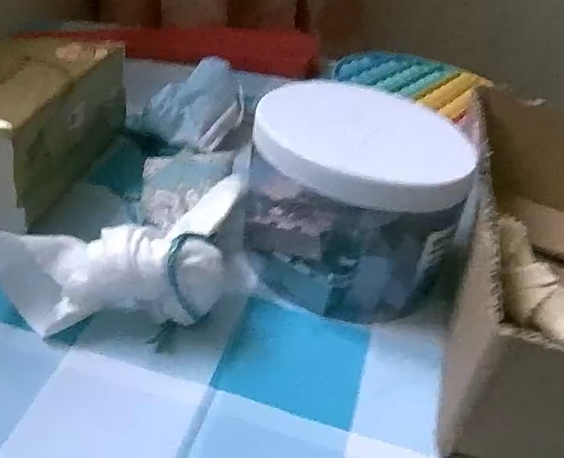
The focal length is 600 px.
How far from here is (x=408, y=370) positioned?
23.6cm

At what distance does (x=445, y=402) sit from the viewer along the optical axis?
212 millimetres

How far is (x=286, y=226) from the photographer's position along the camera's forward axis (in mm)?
245

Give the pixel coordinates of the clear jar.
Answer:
(364,210)

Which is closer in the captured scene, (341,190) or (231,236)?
(341,190)

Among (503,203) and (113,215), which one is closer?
(113,215)

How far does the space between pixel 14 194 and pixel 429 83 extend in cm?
37.7

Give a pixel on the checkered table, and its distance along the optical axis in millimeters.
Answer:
[203, 428], 195 millimeters

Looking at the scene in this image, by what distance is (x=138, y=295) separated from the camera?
0.697ft

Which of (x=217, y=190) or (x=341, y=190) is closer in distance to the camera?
(x=341, y=190)

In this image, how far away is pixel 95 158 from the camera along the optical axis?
32.9 centimetres

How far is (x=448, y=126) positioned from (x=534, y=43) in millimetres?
974

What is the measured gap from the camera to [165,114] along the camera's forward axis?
347 mm

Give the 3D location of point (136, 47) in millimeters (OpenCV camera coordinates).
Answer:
(-116, -156, 484)

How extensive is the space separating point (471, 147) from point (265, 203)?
0.095 meters

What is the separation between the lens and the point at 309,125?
9.65 inches

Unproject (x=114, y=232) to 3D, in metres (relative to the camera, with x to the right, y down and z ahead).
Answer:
(-0.061, 0.001, 0.214)

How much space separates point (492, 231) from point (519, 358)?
2.23 inches

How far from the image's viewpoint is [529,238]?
330mm
